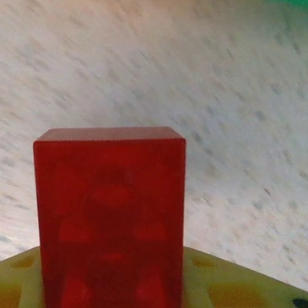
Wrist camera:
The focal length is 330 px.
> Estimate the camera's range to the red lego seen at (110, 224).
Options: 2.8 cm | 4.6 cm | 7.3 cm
7.3 cm
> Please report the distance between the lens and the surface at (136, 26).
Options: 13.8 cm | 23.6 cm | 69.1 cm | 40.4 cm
13.8 cm
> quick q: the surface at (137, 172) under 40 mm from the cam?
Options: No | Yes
No
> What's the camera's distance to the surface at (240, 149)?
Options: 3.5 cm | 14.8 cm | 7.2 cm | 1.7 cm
14.8 cm
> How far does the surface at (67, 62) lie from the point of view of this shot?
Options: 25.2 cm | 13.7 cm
13.7 cm
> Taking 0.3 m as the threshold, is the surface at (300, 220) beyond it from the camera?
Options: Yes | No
No
